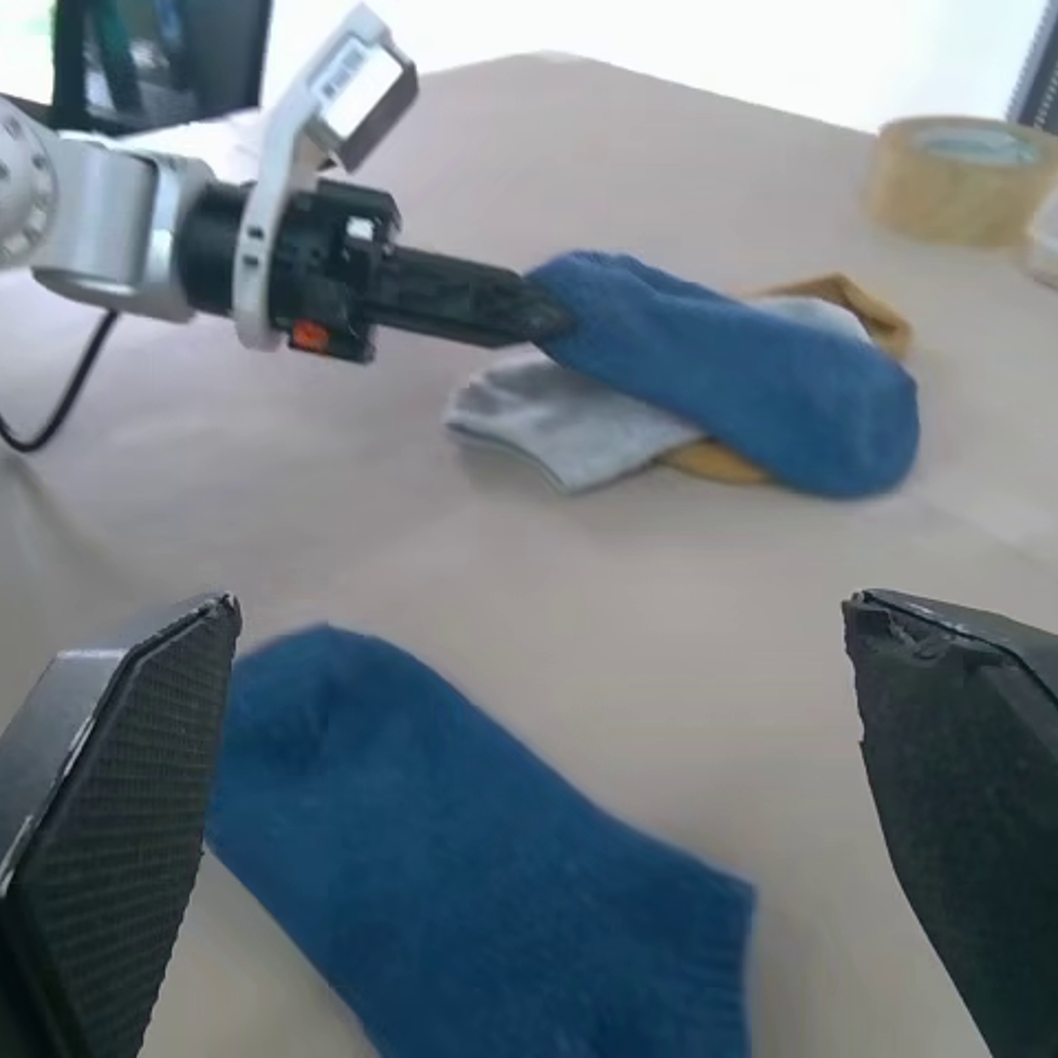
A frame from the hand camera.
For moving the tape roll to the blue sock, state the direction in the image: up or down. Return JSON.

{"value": "down"}

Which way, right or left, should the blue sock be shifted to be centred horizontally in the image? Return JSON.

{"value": "left"}

